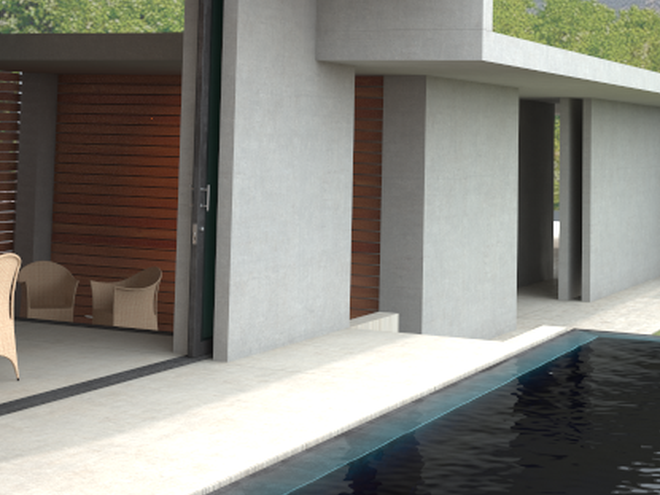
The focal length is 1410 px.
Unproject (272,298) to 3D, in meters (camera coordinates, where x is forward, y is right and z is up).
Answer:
(11.48, -0.46, -0.39)

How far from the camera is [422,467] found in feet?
25.3

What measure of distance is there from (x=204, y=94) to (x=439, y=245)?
4990mm

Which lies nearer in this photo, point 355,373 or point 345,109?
point 355,373

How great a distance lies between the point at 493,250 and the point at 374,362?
5975 mm

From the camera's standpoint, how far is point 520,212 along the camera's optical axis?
22866mm

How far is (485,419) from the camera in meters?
9.01

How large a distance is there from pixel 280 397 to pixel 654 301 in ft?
42.6

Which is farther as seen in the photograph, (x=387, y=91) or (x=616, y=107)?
(x=616, y=107)

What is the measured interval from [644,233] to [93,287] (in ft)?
41.2

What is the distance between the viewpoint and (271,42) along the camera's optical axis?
11177 millimetres

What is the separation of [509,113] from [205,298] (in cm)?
724

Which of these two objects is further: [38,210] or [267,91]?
[38,210]

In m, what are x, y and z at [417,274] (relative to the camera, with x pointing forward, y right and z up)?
(14.63, 0.89, -0.26)

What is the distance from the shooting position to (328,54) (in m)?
11.9

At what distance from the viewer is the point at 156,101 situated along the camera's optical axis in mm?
16166

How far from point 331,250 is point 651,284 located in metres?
12.9

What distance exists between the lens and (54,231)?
55.2 ft

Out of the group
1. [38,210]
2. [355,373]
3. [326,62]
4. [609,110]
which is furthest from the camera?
[609,110]

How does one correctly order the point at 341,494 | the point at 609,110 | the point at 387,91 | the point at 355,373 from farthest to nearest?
the point at 609,110, the point at 387,91, the point at 355,373, the point at 341,494

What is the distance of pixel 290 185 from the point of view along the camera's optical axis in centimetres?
1165

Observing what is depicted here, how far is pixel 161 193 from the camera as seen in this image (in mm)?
16202

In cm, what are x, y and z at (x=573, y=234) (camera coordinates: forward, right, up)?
(2147, 366, 21)
